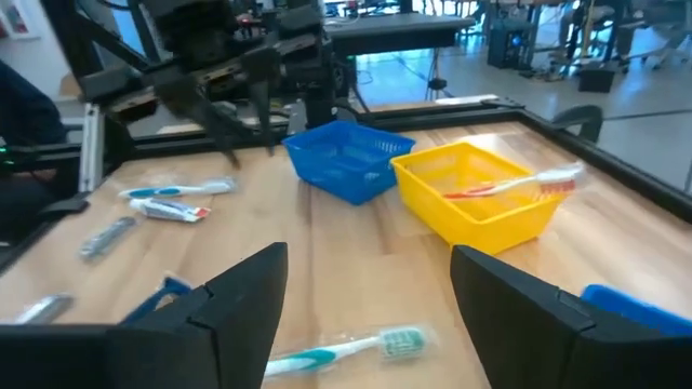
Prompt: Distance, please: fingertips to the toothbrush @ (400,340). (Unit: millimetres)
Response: Looks like 169 millimetres.

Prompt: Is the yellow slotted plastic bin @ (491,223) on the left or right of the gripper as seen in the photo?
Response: Right, as far as I can tell.

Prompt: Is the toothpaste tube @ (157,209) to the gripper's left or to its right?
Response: Left, judging by the image.

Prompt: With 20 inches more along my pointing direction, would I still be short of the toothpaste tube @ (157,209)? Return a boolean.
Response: false

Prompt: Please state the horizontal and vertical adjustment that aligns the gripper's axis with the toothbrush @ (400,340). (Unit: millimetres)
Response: Shift 31 millimetres right and 130 millimetres down.

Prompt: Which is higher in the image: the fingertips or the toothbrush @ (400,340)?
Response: In the image, the fingertips appear higher than the toothbrush @ (400,340).

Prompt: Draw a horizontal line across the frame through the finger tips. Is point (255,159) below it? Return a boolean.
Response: False.

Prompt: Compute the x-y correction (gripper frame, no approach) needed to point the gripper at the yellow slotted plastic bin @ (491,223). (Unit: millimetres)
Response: Move 114 millimetres right and 69 millimetres down.

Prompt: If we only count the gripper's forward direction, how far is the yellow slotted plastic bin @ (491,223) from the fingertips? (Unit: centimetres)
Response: 17.4 centimetres more.

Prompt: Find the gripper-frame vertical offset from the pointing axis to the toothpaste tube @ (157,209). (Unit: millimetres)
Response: Move the gripper 114 millimetres down.

